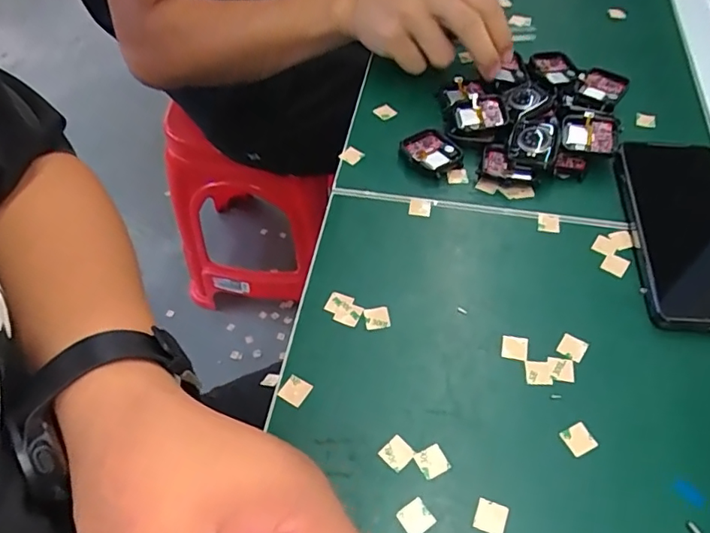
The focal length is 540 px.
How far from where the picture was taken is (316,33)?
1.628ft

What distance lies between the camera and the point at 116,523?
0.574 feet

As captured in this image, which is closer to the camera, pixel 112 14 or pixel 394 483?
pixel 394 483

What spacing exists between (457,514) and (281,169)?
0.65m

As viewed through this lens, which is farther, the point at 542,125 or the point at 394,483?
the point at 542,125

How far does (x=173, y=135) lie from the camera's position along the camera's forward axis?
0.91 m

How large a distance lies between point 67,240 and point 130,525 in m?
0.18

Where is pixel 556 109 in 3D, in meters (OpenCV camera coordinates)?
(0.166, -0.128, 0.442)

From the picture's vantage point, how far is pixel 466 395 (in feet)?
1.01

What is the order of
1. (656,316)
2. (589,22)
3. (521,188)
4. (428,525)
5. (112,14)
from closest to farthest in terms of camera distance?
(428,525) < (656,316) < (521,188) < (112,14) < (589,22)

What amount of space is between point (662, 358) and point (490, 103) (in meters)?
0.23

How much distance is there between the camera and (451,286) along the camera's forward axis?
1.155 feet

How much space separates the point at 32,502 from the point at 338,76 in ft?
1.57

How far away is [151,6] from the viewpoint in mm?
555

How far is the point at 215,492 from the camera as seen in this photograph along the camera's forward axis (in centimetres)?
18.1

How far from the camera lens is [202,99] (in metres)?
0.79

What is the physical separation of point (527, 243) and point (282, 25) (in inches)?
11.94

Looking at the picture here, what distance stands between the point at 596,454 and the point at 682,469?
0.154ft

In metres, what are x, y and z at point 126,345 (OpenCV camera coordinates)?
(-0.100, 0.035, 0.241)

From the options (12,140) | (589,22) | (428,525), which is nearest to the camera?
(428,525)

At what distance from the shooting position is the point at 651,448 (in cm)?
28.4

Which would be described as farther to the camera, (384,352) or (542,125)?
(542,125)

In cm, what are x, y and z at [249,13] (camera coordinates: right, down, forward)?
(-9.5, -23.1, 52.1)
